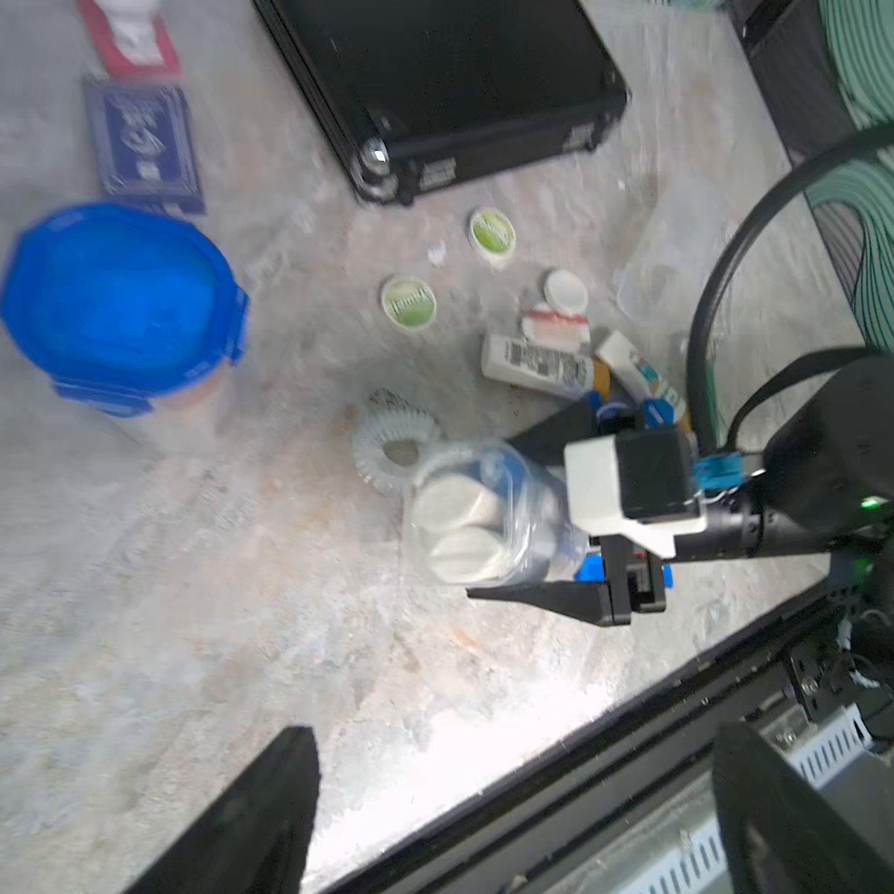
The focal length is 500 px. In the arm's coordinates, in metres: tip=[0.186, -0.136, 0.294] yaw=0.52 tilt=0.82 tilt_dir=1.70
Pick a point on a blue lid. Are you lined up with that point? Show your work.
Blue lid: at (118, 301)
Going straight down, the gripper lands at: (356, 642)
Offset right in the image ~ -0.126 m
Offset up in the image ~ 0.144 m
Image right, in the arm's axes = (cos(yaw), sin(yaw)) = (cos(0.52), sin(0.52)) = (0.868, 0.497)
Image up, in the arm's axes = (-sin(yaw), cos(yaw)) = (-0.497, 0.868)
Move = offset right * image right + offset up * image up = -0.126 * (0.868, 0.497) + 0.144 * (-0.497, 0.868) = (-0.181, 0.062) m
New position = tip + move = (0.186, -0.136) + (-0.181, 0.062) = (0.005, -0.074) m
Length of the move = sqrt((-0.181)**2 + 0.062**2) = 0.191 m
Lined up (within 0.02 m)? 0.191 >= 0.02, so no
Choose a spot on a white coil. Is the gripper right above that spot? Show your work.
White coil: at (392, 449)
Going straight down, the gripper lands at: (356, 642)
Offset right in the image ~ 0.016 m
Offset up in the image ~ 0.134 m
Image right, in the arm's axes = (cos(yaw), sin(yaw)) = (cos(0.52), sin(0.52)) = (0.868, 0.497)
Image up, in the arm's axes = (-sin(yaw), cos(yaw)) = (-0.497, 0.868)
Move = offset right * image right + offset up * image up = 0.016 * (0.868, 0.497) + 0.134 * (-0.497, 0.868) = (-0.053, 0.124) m
New position = tip + move = (0.186, -0.136) + (-0.053, 0.124) = (0.133, -0.012) m
Length of the move = sqrt((-0.053)**2 + 0.124**2) = 0.135 m
Lined up (within 0.02 m)? 0.135 >= 0.02, so no
